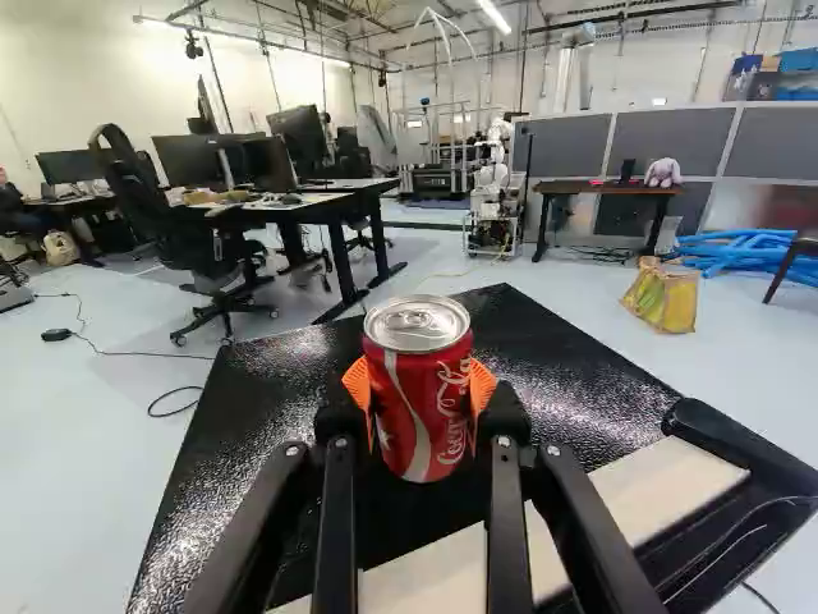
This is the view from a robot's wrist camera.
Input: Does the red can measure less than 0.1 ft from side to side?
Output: No
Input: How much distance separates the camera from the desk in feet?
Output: 8.0 ft
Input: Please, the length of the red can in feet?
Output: 0.4 ft
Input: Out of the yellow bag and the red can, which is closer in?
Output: The red can
